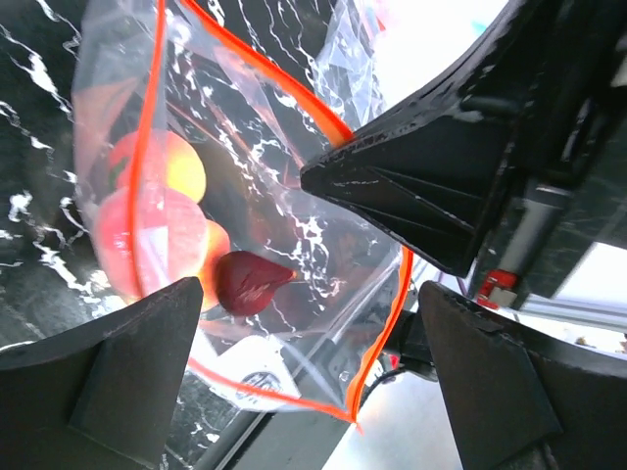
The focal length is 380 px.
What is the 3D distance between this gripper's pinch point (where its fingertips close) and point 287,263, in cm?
29.9

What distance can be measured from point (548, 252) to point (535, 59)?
0.160ft

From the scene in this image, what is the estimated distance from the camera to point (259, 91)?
1.366 feet

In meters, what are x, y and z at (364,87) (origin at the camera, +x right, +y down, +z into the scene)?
(0.065, -0.196, 0.495)

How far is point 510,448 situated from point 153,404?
91 millimetres

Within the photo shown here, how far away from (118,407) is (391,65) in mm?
504

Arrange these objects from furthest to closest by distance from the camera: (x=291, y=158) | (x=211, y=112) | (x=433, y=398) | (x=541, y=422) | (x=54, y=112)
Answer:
(x=433, y=398) > (x=291, y=158) > (x=211, y=112) > (x=54, y=112) > (x=541, y=422)

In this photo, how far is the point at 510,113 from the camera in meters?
0.097

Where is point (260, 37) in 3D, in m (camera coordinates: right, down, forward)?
(-0.060, -0.220, 0.416)

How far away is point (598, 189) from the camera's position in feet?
0.275

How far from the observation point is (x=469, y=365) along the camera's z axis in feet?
0.337

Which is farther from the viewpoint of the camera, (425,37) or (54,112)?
(425,37)

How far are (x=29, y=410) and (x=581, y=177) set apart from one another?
11.7cm

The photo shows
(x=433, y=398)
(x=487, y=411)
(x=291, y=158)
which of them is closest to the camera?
(x=487, y=411)

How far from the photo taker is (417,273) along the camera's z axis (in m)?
0.597

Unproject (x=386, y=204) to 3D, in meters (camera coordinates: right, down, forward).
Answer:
(0.028, -0.014, 0.150)

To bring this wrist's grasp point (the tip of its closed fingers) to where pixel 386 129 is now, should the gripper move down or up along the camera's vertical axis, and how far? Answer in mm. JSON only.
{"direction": "up", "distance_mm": 57}

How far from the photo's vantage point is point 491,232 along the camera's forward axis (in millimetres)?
118

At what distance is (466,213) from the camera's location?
0.420 feet

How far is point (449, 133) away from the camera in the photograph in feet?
0.372

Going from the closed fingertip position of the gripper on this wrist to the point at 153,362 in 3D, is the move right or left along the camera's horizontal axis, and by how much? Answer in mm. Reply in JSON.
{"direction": "left", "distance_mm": 43}

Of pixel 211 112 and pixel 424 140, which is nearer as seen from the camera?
pixel 424 140

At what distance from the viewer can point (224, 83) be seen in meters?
0.390

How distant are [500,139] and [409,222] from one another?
0.051 meters

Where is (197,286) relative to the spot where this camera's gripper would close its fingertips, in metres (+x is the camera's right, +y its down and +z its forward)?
(-0.043, -0.001, -0.003)

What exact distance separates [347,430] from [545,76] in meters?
0.528

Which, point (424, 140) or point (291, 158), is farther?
point (291, 158)
